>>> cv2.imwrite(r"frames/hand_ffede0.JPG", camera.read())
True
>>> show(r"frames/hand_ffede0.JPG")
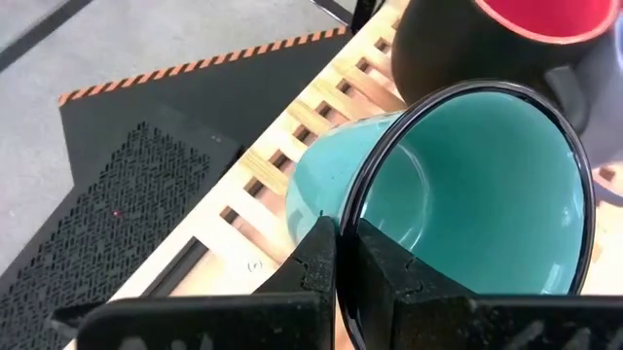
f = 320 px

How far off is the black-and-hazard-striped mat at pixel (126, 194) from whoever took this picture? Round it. roughly 56 centimetres
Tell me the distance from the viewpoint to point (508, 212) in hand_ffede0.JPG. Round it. roughly 13 centimetres
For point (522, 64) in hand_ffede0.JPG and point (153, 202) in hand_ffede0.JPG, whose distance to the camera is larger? point (153, 202) in hand_ffede0.JPG
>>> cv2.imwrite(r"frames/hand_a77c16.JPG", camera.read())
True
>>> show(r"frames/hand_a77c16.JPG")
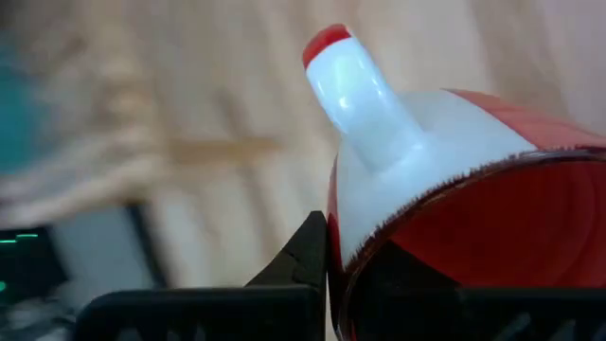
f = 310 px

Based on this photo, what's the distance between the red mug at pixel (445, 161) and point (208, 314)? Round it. roughly 6 centimetres
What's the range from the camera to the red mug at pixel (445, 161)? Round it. roughly 7 centimetres
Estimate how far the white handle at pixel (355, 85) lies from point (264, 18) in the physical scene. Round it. roughly 34 centimetres
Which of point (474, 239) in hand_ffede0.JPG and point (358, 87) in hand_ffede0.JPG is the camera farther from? point (358, 87) in hand_ffede0.JPG
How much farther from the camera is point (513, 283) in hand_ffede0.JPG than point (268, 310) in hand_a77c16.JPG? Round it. 9 centimetres
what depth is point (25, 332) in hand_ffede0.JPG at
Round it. roughly 47 centimetres
